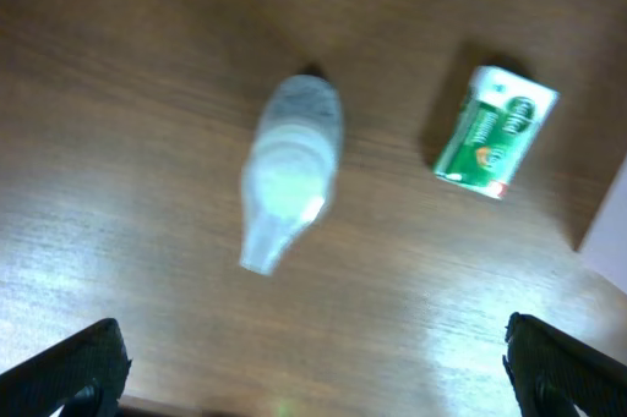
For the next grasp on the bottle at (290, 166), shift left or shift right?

left

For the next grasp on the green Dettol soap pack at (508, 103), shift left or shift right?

right

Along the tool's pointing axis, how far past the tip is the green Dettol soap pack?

0.212 meters

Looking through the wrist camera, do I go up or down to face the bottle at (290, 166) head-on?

up

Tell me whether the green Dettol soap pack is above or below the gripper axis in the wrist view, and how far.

up 0.009 meters

